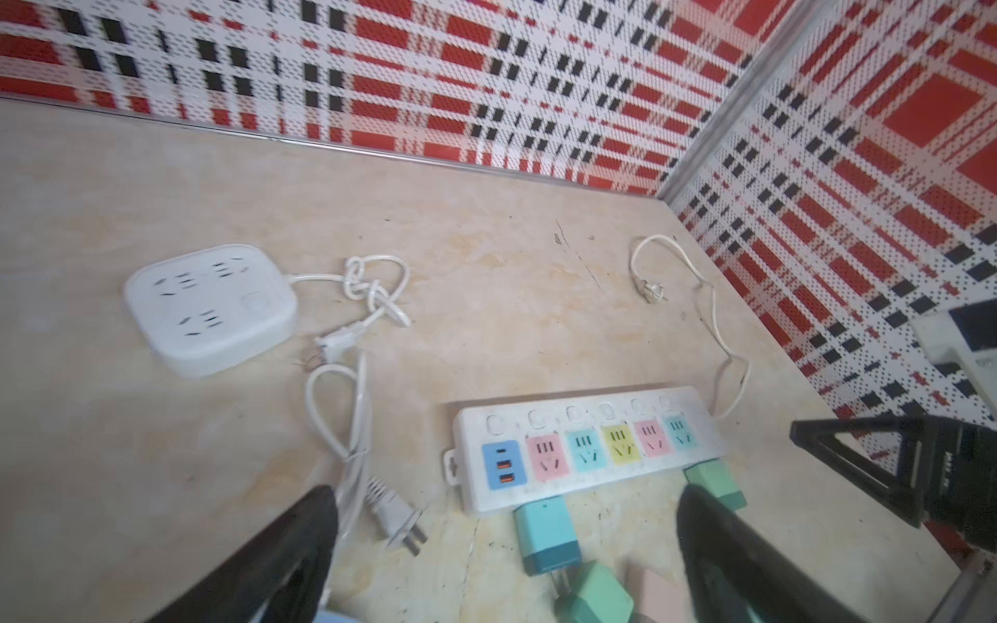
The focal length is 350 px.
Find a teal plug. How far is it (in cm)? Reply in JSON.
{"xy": [545, 530], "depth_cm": 27.1}
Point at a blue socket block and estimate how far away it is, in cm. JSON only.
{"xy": [503, 461], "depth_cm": 29.1}
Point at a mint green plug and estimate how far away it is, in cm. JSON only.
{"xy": [708, 474], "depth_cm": 36.5}
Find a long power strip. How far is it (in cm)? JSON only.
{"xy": [541, 448], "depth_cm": 30.8}
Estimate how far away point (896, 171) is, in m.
0.545
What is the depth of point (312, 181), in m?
0.447
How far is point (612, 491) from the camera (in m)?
0.342
